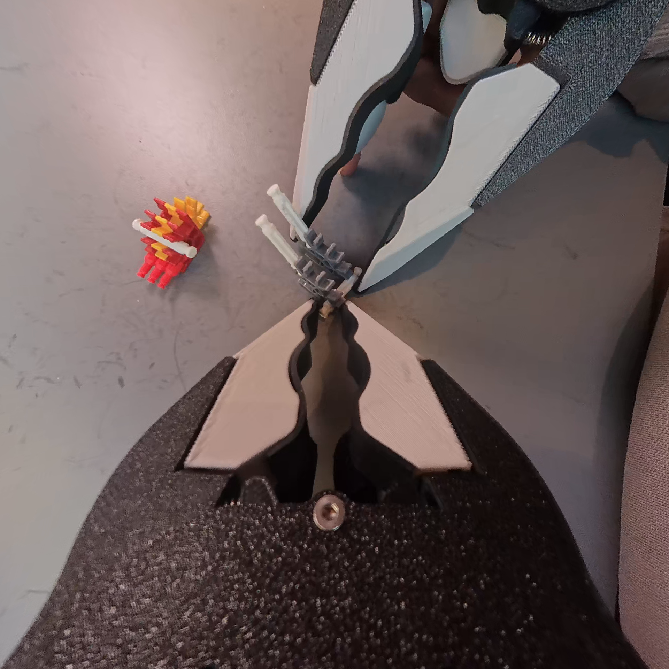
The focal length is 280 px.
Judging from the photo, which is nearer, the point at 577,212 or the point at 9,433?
the point at 9,433

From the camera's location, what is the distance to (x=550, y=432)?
0.15 metres

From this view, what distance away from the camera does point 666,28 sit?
13.7 cm

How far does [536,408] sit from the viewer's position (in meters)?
0.15

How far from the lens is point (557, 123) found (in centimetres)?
9.4

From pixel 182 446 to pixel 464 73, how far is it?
169mm

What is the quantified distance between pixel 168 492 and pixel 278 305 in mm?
109

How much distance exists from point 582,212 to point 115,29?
32.0 centimetres

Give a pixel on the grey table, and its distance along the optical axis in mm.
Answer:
[108, 108], 172 mm

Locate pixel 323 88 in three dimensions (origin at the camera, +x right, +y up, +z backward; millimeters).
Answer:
(-4, 97, -111)

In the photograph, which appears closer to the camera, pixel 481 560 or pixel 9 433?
pixel 481 560

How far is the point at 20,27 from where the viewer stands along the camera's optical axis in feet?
0.59

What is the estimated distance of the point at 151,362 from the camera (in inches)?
5.76

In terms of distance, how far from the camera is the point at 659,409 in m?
0.13

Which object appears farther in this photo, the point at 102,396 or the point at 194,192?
the point at 194,192

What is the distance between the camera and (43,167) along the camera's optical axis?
16.3cm

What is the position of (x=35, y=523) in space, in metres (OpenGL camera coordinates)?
(-0.139, -0.087, -0.130)

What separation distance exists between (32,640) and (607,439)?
0.716ft
